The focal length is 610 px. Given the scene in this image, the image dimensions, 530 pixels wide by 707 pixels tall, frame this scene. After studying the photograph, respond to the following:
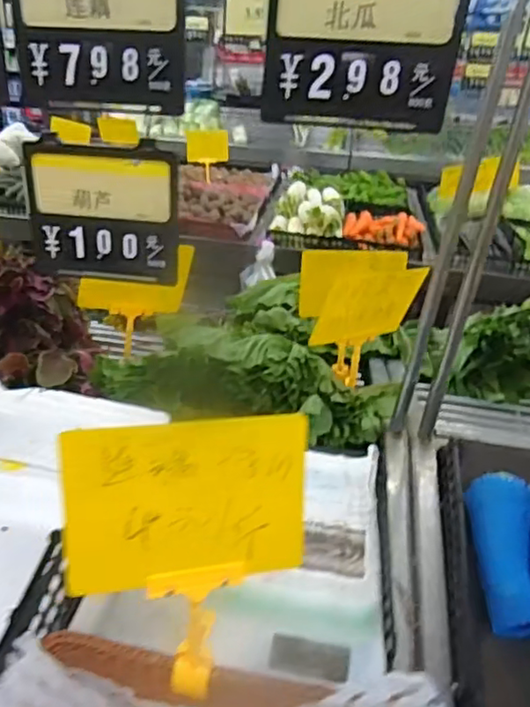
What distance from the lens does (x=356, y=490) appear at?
2.838 ft

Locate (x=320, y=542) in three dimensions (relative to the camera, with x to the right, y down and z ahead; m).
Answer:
(0.073, 0.255, 0.805)

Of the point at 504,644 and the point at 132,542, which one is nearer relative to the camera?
the point at 132,542

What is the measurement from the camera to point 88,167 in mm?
874

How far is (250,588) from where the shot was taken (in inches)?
29.00

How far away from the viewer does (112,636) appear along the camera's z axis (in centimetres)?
68.4

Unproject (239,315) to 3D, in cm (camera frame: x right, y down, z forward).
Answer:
(-6.7, -8.8, 154.0)

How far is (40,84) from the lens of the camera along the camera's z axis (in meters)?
0.834

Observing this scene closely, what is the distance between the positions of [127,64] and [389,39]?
32.3cm

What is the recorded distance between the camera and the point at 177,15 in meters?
0.790

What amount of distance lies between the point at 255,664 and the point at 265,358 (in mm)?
490

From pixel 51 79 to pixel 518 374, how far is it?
1.153 meters

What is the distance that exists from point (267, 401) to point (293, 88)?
1.485 feet

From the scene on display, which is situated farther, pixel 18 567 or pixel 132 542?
pixel 18 567

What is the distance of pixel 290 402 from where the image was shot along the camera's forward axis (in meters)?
1.005

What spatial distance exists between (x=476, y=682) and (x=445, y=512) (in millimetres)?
257

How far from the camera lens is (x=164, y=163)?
0.857 metres

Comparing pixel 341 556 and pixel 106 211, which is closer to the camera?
pixel 341 556

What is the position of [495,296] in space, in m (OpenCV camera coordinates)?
(0.940, -0.221, 2.671)

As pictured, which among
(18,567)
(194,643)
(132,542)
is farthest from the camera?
(18,567)

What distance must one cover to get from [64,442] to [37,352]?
666 millimetres

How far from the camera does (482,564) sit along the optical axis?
2.501 ft

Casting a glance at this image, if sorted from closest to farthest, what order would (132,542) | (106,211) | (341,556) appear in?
(132,542) < (341,556) < (106,211)
